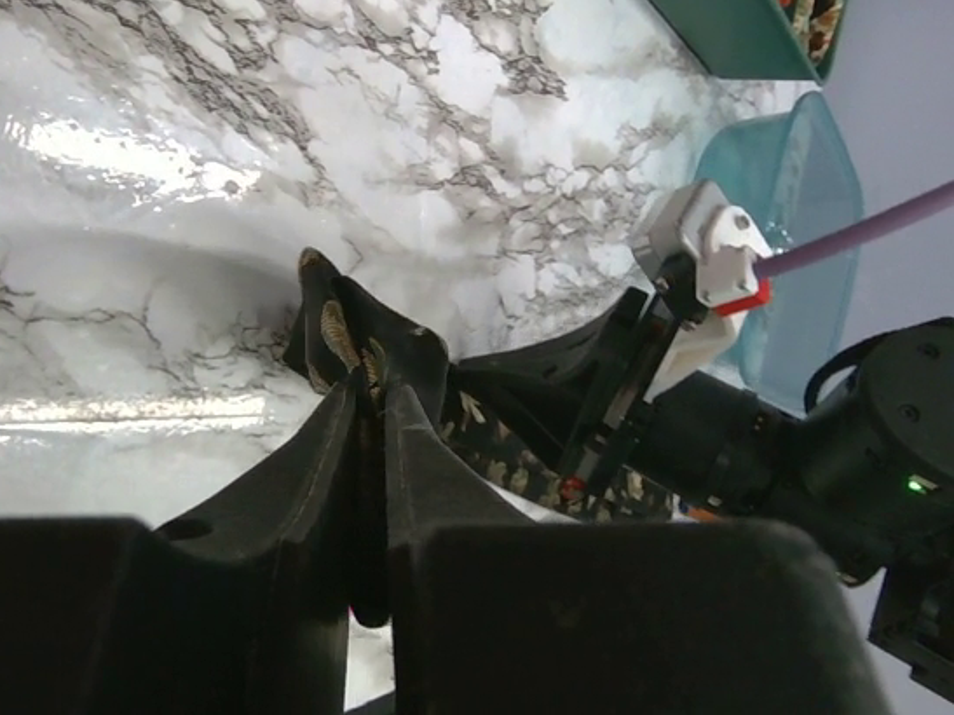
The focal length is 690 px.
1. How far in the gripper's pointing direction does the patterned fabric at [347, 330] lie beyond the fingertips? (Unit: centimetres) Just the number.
1.6
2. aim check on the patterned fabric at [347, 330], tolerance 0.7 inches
yep
